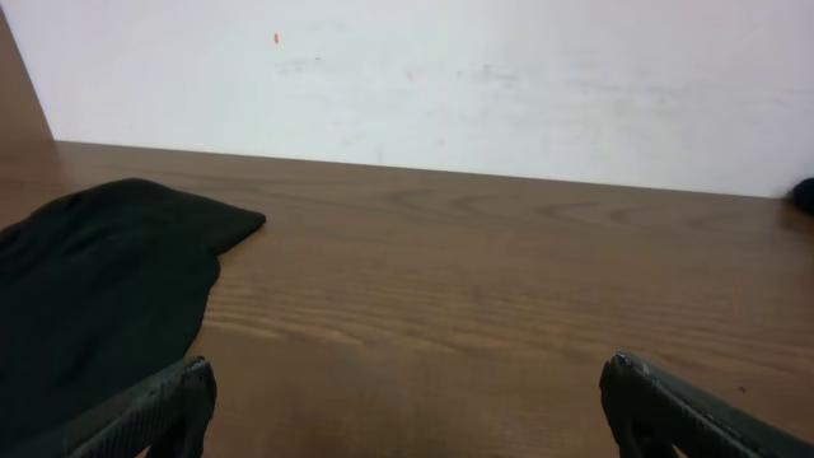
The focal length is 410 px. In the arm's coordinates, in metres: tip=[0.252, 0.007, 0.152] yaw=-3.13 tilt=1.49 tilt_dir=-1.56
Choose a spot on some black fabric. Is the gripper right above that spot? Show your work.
Black fabric: at (111, 269)
Where the gripper would land: below the picture
Error right in the picture ≈ -0.254 m
Error up in the picture ≈ 0.229 m
Picture right, in the arm's axes = (cos(yaw), sin(yaw)) = (cos(-3.13), sin(-3.13)) = (-1.000, -0.012)
Picture up, in the arm's axes = (-sin(yaw), cos(yaw)) = (0.012, -1.000)
Move = error right × picture right + error up × picture up = -0.254 × (-1.000, -0.012) + 0.229 × (0.012, -1.000) = (0.257, -0.226) m
Goal = tip + move = (0.252, 0.007) + (0.257, -0.226) = (0.509, -0.219) m
Length of the move = √(0.257² + (-0.226)²) = 0.342 m
Lined up (within 0.02 m)? 0.342 ≥ 0.02, so no
